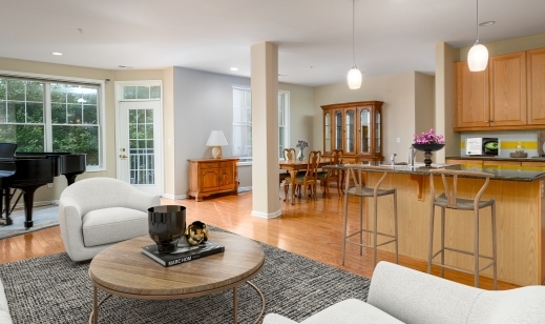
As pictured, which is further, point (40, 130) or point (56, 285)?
point (40, 130)

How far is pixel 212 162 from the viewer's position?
750 cm

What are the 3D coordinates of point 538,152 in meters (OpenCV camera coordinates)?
(3.62, -0.13, 5.00)

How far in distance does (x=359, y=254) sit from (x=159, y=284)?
2316mm

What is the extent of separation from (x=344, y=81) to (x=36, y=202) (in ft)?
22.1

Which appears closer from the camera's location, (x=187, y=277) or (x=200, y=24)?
(x=187, y=277)

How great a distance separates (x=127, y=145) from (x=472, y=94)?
20.5ft

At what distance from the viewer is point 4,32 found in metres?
5.08

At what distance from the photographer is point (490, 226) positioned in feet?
10.1

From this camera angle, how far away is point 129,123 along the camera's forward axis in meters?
7.70

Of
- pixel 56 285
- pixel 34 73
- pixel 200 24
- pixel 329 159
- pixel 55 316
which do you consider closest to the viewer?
pixel 55 316

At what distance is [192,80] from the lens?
763 cm

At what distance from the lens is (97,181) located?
4.01 metres

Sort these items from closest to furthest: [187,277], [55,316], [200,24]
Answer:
[187,277], [55,316], [200,24]

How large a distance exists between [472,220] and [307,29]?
3.08 m

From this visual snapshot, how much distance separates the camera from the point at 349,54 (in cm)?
625

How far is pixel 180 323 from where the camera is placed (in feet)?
7.61

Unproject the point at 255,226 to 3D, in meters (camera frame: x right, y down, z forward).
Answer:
(-0.21, 0.85, 4.95)

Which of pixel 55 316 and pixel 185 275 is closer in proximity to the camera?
pixel 185 275

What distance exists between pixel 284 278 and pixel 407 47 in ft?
14.3

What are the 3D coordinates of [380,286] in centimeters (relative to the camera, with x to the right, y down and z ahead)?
(46, 53, 158)

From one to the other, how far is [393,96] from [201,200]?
4617 millimetres

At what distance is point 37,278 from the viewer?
318 cm
